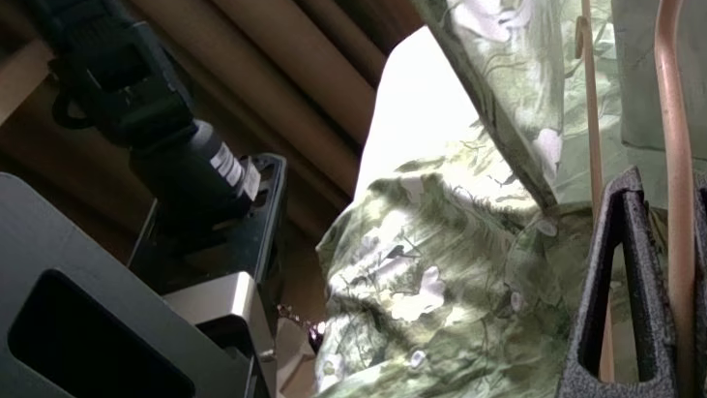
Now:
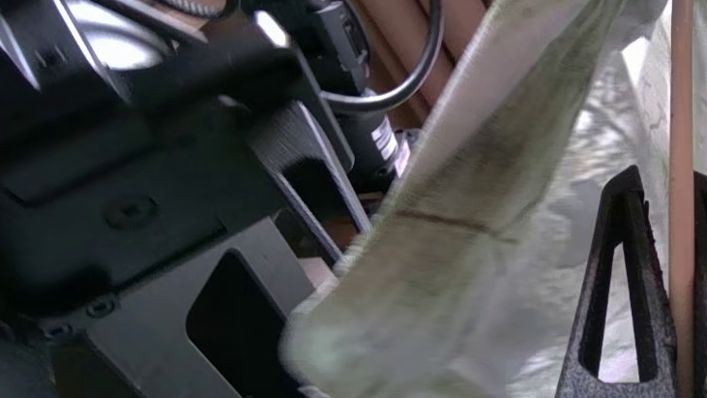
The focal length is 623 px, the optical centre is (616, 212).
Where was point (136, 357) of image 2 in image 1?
out of view
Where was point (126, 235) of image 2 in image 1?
out of view
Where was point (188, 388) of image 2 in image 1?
out of view
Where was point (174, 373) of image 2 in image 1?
[3, 392]
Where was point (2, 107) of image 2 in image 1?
out of view
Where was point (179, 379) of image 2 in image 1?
[11, 397]
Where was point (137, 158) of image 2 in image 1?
out of view
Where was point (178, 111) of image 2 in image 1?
out of view
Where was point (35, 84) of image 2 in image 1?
out of view
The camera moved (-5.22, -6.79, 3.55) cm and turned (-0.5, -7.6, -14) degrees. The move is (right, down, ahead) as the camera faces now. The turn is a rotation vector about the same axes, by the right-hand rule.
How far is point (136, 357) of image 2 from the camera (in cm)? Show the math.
Match in image 1: out of view, so can't triangulate
Depth by eye ≈ 29.5 cm
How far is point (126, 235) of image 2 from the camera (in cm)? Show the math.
Match in image 1: out of view, so can't triangulate
Depth by eye ≈ 16.3 cm
